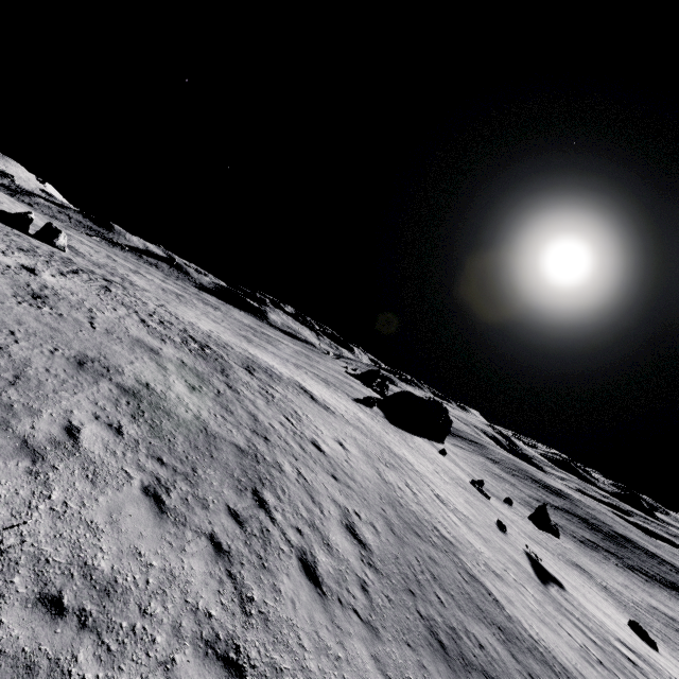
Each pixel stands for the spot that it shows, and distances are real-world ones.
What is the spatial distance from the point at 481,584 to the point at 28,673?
48.4 ft

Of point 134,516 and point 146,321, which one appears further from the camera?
point 146,321

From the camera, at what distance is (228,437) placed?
458 inches

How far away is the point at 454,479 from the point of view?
3741 cm

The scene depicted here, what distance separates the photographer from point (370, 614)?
8.47 meters

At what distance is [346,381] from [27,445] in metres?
60.7

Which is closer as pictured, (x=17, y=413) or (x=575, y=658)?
(x=17, y=413)

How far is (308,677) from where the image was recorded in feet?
19.8

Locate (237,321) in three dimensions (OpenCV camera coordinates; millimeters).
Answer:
(-23616, -4038, 78312)

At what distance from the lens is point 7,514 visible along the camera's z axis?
519cm

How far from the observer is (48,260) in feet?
71.1

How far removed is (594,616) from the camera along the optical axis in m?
22.3

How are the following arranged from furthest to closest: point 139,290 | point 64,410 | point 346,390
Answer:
point 346,390
point 139,290
point 64,410

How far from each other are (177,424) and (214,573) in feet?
16.4

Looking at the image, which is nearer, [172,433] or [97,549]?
[97,549]

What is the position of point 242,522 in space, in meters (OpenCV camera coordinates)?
(-2.40, 4.53, 8.40)

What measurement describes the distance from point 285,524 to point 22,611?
230 inches

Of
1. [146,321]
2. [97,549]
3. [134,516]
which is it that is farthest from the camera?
[146,321]

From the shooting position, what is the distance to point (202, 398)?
1366 centimetres

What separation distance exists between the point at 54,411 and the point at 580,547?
73106 millimetres

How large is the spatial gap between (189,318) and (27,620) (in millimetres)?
30011

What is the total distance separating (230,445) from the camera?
11.3m

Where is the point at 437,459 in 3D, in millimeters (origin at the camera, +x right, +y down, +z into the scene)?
(12375, 15185, 42812)
